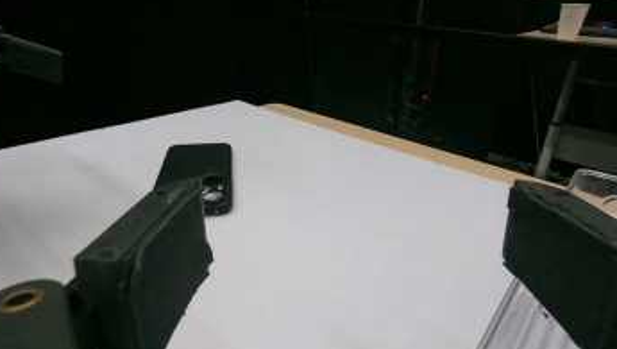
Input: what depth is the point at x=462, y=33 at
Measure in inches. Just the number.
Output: 42.9
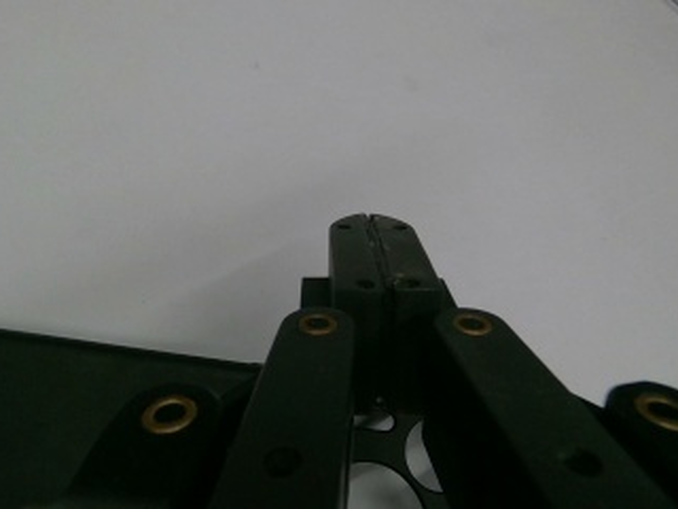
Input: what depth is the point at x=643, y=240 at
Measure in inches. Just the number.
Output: 7.0
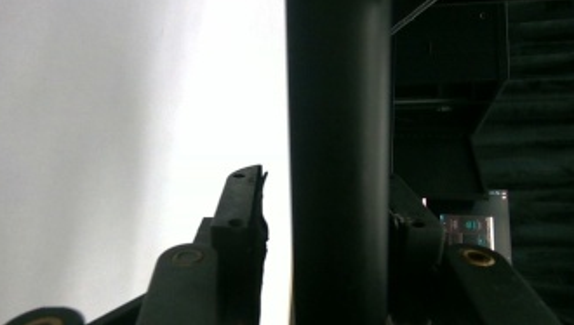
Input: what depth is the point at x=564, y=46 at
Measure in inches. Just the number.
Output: 81.5
